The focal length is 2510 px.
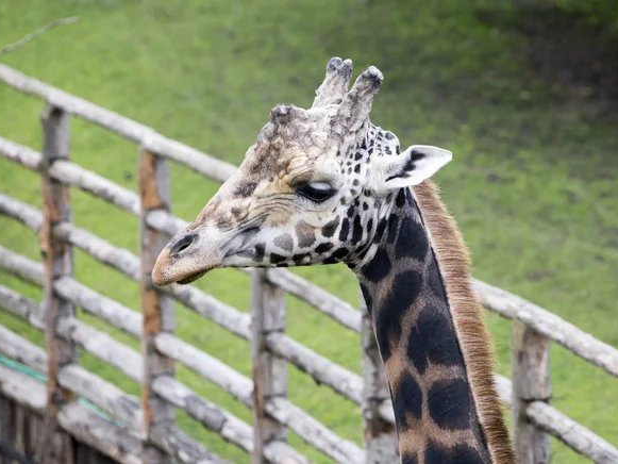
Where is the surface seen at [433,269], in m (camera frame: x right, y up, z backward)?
(0.34, -0.10, -6.88)

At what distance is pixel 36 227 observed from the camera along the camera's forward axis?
519 inches

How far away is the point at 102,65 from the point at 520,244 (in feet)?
20.9

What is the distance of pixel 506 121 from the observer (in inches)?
780

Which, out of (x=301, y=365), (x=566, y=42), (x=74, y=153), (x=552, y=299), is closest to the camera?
(x=301, y=365)

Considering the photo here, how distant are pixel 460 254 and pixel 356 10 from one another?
17778 millimetres

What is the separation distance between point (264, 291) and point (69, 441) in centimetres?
303

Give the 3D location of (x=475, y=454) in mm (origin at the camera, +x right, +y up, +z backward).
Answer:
(438, -585, -6590)

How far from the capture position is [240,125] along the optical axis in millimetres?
19766

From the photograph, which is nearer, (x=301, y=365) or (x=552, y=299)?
(x=301, y=365)

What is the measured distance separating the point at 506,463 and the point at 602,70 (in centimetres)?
1520

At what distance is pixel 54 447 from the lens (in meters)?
13.4

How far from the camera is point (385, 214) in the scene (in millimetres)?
6852

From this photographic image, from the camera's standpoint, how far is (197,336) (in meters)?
15.1

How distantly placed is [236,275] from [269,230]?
9.69 meters

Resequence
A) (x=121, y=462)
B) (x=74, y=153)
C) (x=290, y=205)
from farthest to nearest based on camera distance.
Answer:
1. (x=74, y=153)
2. (x=121, y=462)
3. (x=290, y=205)

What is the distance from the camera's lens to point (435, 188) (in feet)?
23.6

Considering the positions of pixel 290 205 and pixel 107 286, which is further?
pixel 107 286

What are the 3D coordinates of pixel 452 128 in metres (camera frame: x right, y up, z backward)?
(1.12, 0.81, -19.55)

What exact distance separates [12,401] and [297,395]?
62.2 inches

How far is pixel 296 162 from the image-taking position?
6.62m

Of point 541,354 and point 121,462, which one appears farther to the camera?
point 121,462

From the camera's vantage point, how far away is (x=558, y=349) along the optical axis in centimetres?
1419
